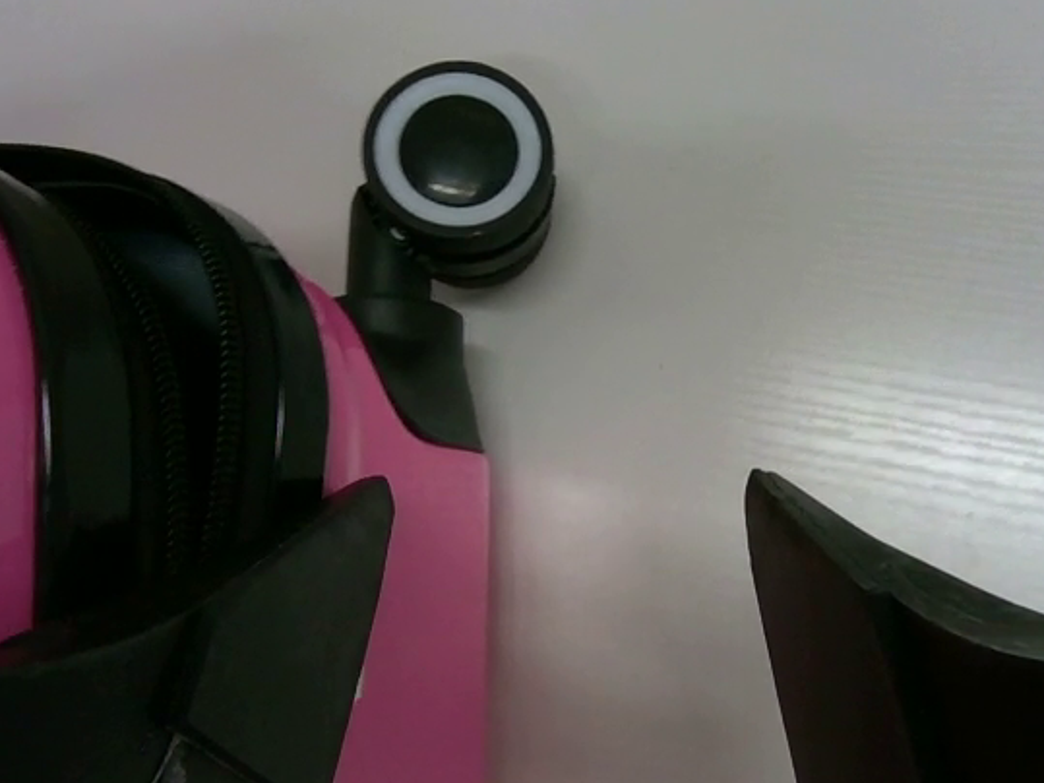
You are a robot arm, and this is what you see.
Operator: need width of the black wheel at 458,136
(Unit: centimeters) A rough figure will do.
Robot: 5 centimetres
